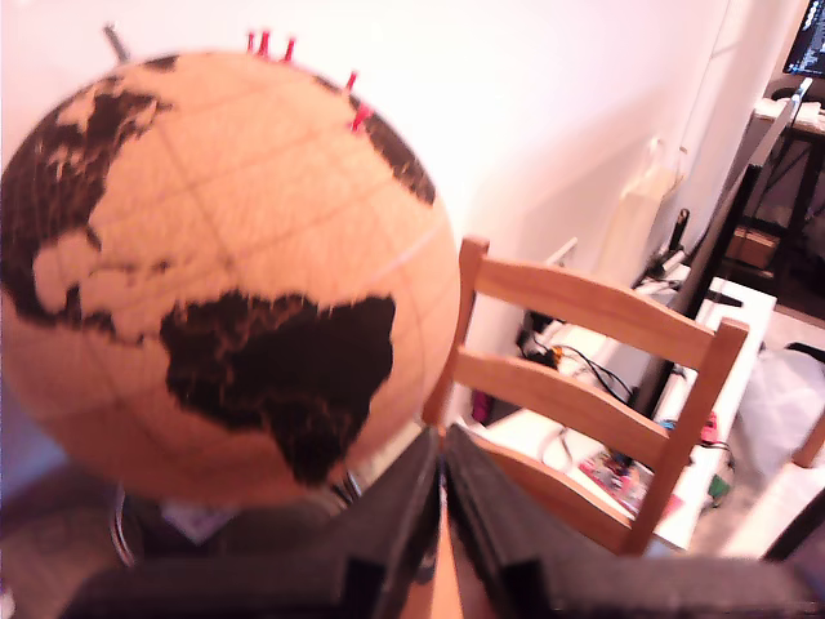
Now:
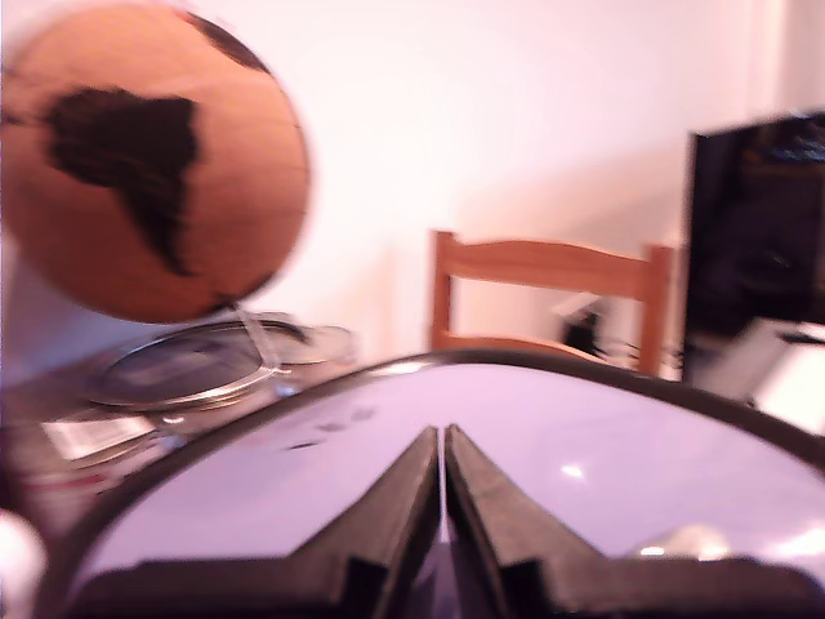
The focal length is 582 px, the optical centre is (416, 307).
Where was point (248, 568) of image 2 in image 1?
on the gripper
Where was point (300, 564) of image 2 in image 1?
on the gripper
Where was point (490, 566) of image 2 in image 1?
on the gripper
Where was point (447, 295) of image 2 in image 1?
[465, 310]
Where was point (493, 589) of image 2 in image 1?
on the gripper
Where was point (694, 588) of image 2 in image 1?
on the gripper
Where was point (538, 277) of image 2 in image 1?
[572, 315]
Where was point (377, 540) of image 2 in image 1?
on the gripper
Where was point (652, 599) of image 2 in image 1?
on the gripper
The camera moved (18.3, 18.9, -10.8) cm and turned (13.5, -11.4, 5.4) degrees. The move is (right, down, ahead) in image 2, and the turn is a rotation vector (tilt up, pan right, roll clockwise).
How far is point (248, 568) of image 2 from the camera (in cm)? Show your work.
Match in image 1: it moves with the camera, so can't triangulate
Depth ~ 5.8 cm
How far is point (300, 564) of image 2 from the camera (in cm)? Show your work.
Match in image 1: it moves with the camera, so can't triangulate
Depth ~ 5.8 cm
